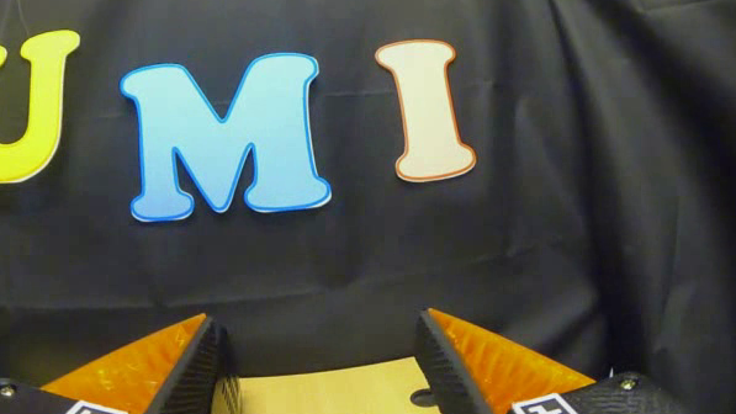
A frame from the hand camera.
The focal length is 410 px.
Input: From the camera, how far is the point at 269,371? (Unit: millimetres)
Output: 628
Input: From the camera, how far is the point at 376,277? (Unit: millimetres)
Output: 676
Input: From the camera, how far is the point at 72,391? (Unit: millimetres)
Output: 71
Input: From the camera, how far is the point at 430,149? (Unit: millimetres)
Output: 689
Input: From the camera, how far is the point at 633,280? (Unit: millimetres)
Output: 650
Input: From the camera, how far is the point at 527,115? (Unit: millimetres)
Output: 753
